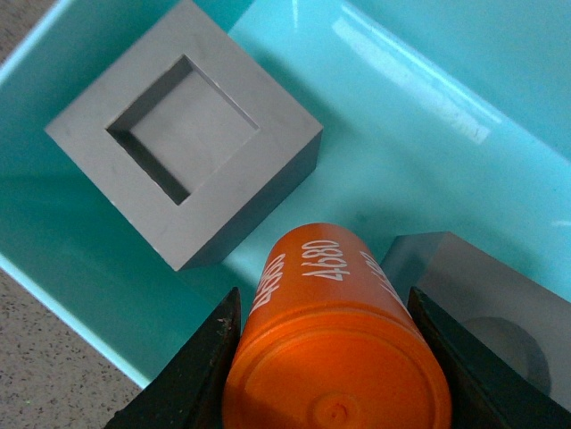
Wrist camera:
Question: Range to the orange cylinder at (334, 348)? Report lengths in mm.
Answer: 66 millimetres.

Question: How far off is the square-recess cube at (183, 135) from whoever took this picture? Report lengths in mm.
Answer: 173 millimetres.

